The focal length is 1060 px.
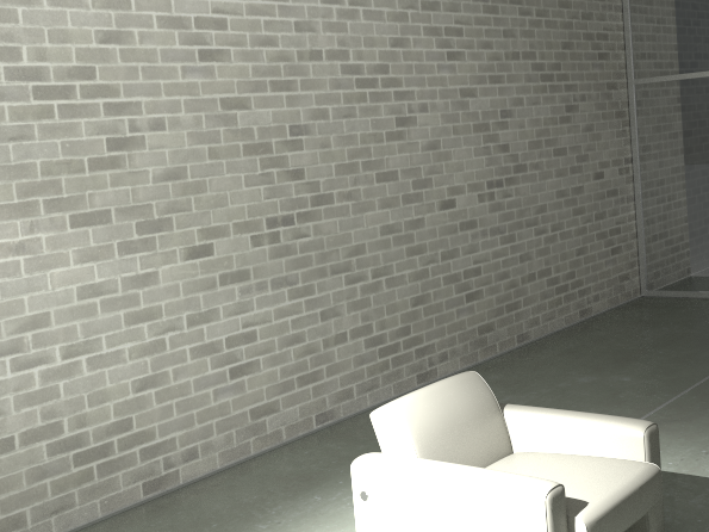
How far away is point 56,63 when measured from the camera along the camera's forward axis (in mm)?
4913

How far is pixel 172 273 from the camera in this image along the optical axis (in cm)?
550

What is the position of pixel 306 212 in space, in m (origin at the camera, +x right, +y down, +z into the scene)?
(-0.29, -0.32, 6.34)

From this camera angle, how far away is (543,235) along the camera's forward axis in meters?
8.63

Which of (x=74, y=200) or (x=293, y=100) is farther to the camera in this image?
(x=293, y=100)

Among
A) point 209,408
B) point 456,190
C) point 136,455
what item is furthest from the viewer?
point 456,190

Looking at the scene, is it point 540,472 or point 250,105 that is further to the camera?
point 250,105

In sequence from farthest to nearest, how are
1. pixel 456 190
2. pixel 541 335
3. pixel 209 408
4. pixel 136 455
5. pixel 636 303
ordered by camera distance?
pixel 636 303 > pixel 541 335 > pixel 456 190 > pixel 209 408 > pixel 136 455

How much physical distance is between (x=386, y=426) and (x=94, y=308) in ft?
5.83

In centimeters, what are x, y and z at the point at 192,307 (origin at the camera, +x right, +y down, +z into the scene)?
(-87, 22, 562)

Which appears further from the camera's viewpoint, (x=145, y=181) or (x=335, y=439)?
(x=335, y=439)

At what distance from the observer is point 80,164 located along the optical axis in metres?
5.03

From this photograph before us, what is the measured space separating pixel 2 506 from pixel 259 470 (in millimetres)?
1471

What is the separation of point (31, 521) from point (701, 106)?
7010mm

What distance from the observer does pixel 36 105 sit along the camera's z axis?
15.8 feet

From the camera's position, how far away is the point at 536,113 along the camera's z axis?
8.53m

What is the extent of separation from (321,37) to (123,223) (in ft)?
6.32

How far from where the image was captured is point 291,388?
6245 mm

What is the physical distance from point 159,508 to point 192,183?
1685 mm

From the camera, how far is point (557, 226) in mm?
8814

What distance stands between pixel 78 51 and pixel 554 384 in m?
3.82

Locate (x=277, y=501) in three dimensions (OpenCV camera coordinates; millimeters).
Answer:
(-383, 1156, 5231)

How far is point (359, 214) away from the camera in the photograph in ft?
22.1
